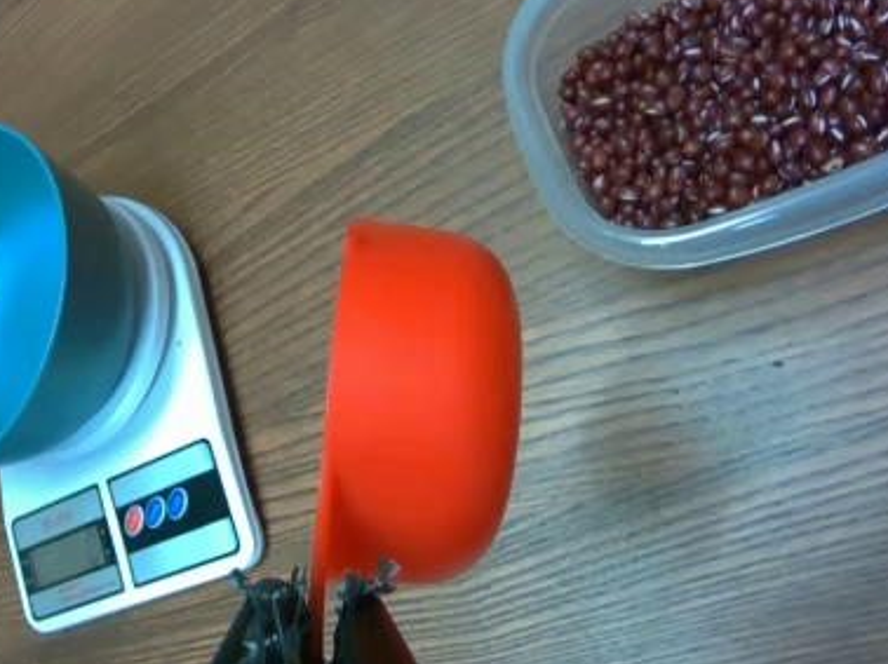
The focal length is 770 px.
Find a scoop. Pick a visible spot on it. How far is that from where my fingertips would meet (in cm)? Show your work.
Where the fingertips would meet: at (332, 623), depth ≈ 9.5 cm
Scoop: at (426, 350), depth ≈ 10.7 cm
Ahead = object depth − fingertip depth = 10.7 − 9.5 = 1.2 cm
Right of the fingertips ≈ 1.3 cm
Down from the fingertips ≈ -3.4 cm
Straight-line distance = √(ahead² + right² + down²) = √(1.2² + 1.3² + (-3.4)²) = 3.8 cm
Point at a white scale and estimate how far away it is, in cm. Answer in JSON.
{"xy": [130, 512], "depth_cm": 37.6}
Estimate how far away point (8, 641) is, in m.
0.429
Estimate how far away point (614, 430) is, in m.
0.291
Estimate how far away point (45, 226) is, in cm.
40.0
